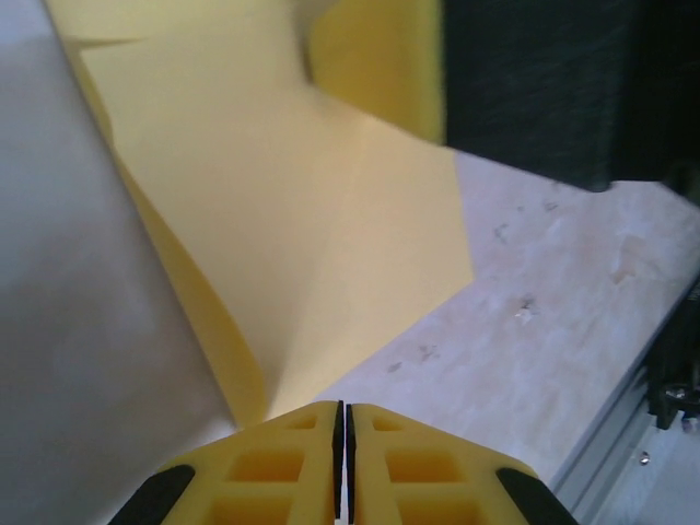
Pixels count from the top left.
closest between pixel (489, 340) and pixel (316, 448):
pixel (316, 448)
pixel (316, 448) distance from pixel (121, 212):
6 centimeters
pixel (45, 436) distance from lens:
8 centimeters
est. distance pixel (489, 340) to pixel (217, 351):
11 centimeters
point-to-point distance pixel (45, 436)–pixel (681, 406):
40 centimeters
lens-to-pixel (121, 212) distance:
8 centimeters
